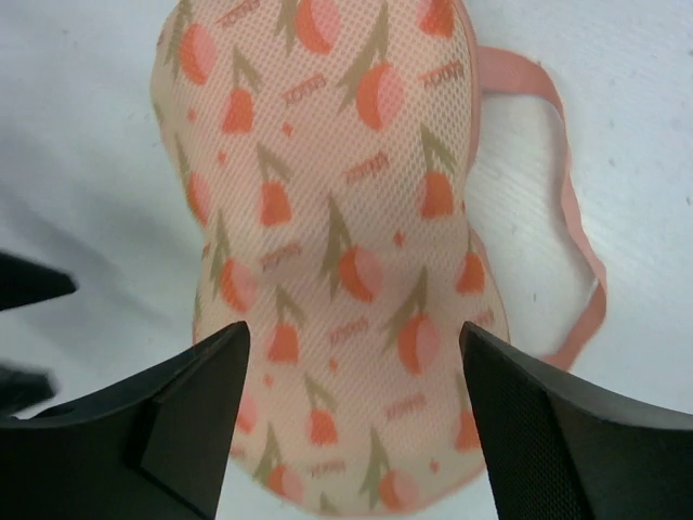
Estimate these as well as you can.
Compared with the fingertips, the bag at column 318, row 119 sits off to the side by 0.015 metres left.
The bag at column 318, row 119 lies ahead of the gripper tips, along the gripper axis, by 0.094 metres.
